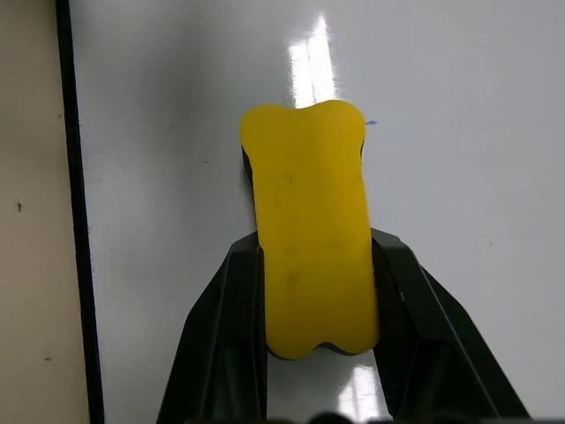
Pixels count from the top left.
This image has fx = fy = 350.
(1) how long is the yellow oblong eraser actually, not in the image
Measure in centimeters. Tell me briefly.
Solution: Somewhere around 6 cm.
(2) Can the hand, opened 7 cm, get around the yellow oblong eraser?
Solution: yes
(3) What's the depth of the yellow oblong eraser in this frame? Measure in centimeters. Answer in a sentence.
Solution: The yellow oblong eraser sits about 9 cm away.
